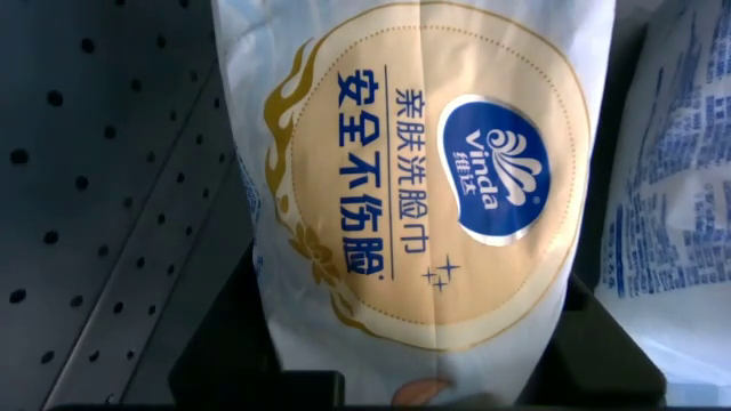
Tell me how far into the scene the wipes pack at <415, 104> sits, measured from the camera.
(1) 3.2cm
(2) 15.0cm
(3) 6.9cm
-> (3)
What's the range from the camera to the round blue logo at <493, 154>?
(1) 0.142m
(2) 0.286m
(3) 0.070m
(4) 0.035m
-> (3)
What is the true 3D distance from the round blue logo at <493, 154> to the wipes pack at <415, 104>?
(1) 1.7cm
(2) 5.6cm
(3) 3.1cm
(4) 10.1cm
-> (1)
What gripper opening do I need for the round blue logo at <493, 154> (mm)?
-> 19mm
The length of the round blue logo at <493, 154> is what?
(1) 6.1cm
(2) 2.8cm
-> (2)
